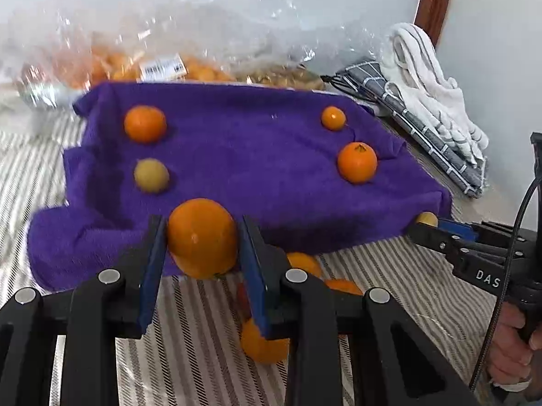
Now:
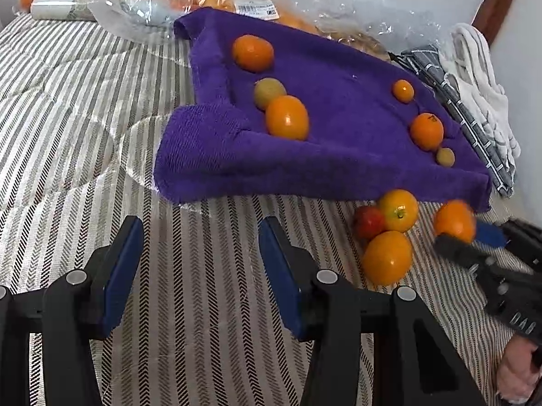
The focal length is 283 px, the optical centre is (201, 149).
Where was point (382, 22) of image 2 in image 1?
[305, 48]
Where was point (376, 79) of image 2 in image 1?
[300, 114]
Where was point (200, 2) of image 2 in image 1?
[108, 73]
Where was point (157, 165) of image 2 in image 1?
[29, 263]
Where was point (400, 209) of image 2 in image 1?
hidden
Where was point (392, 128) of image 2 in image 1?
[313, 168]
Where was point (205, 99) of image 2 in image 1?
[69, 196]
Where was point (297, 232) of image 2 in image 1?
[168, 314]
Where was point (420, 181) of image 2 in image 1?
[331, 233]
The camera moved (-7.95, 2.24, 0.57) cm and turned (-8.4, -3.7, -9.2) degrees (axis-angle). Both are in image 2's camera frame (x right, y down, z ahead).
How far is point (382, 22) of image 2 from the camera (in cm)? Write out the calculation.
In image 1: (305, 48)
Lens distortion: too large to triangulate
Depth by eye ~ 33.5 cm
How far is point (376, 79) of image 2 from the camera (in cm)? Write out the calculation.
In image 1: (300, 114)
Lens distortion: too large to triangulate
Depth by eye ~ 32.5 cm
